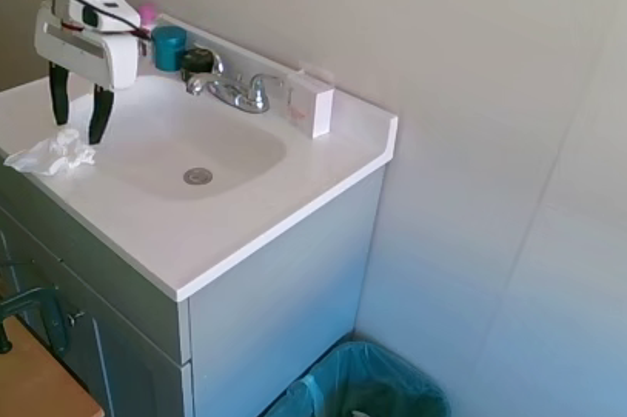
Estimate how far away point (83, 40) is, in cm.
83.3
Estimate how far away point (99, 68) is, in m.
0.819
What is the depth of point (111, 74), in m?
0.801
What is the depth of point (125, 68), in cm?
80.9
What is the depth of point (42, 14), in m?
0.880
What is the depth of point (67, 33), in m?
0.855
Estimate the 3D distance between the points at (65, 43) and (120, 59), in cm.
11.5
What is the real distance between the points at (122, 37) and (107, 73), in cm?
5.2
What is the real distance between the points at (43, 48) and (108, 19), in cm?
17.5
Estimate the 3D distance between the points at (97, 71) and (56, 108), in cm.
14.0
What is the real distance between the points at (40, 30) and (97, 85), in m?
0.142
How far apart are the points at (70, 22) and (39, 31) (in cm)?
10.0
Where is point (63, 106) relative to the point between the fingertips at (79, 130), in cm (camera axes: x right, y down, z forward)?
-2.7, -3.6, 1.2
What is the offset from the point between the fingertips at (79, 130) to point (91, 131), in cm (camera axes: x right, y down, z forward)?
3.0, 0.5, -3.9
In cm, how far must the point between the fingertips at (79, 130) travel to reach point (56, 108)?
5.1
